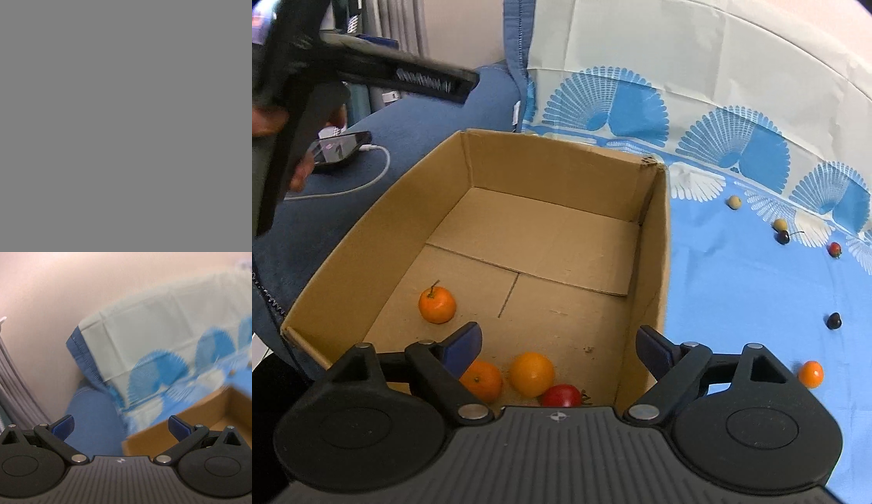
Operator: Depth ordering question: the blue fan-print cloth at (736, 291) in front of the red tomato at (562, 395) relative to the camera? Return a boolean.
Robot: False
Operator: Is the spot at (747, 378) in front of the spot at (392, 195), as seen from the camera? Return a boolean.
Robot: True
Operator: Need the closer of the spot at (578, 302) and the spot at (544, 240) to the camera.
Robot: The spot at (578, 302).
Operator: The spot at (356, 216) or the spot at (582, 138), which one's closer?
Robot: The spot at (356, 216).
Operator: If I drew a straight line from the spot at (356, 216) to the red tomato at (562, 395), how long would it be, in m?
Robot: Around 0.283 metres.
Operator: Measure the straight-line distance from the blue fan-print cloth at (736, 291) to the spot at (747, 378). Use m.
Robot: Around 0.352 metres.
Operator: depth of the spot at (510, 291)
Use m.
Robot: Around 0.319 metres.
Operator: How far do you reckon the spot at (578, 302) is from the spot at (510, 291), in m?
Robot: Around 0.076 metres.
